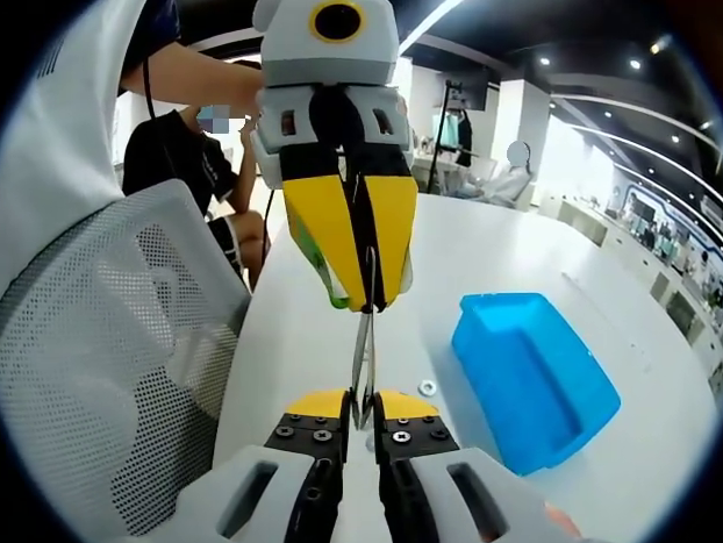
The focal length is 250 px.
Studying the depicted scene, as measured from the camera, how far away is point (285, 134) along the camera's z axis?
0.09 m

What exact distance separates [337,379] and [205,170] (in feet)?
2.62

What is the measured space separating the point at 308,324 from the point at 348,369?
6.4 centimetres

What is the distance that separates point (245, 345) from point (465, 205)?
0.72 m

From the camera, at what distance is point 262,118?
0.306ft

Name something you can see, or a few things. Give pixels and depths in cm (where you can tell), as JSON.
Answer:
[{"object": "container", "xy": [534, 373], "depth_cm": 19.0}, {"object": "tweezers", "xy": [362, 344]}]

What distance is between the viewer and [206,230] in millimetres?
217

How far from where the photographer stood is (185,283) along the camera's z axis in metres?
0.20

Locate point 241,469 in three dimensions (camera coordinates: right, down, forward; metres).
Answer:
(-0.032, 0.051, 0.042)

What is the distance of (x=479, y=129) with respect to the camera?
3.37 m

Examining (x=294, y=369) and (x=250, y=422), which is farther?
(x=294, y=369)

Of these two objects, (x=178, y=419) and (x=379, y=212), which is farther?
(x=178, y=419)

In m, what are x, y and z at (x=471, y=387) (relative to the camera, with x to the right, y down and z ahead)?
(0.097, 0.102, 0.184)

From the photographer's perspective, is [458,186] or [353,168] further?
[458,186]

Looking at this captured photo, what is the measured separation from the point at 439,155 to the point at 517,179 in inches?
30.22

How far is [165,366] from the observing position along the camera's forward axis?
0.488 feet

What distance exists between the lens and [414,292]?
29.8cm

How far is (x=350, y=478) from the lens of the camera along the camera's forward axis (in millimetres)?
117
